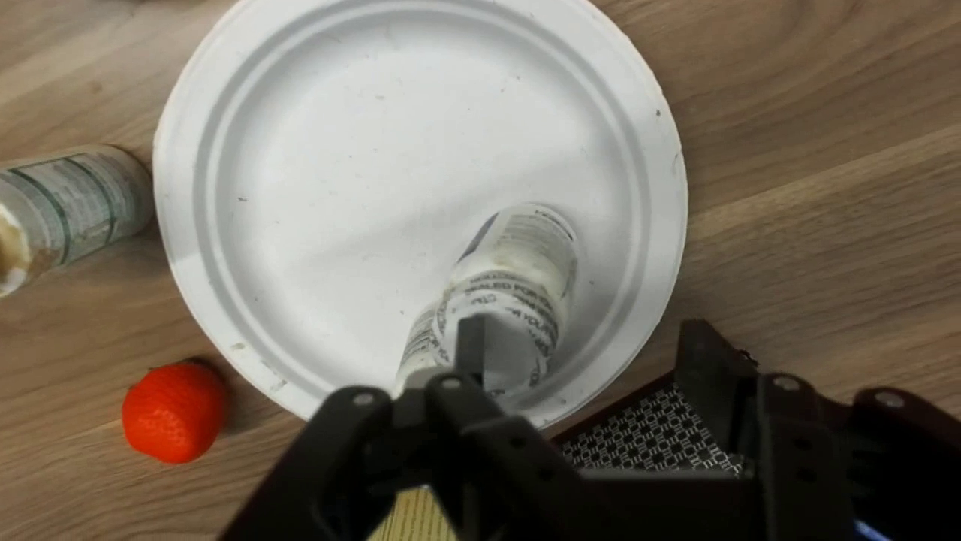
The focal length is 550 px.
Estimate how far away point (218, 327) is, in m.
0.248
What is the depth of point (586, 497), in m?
0.080
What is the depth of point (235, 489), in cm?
30.8
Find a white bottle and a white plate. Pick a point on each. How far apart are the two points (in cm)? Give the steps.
White bottle: at (515, 271), depth: about 16.8 cm
White plate: at (372, 119), depth: about 22.9 cm
Difference across the image: about 8.5 cm
Depth difference = 22.9 - 16.8 = 6.1 cm
Total distance = sqrt(difference across the image^2 + depth difference^2) = sqrt(8.5^2 + 6.1^2) = 10.5 cm
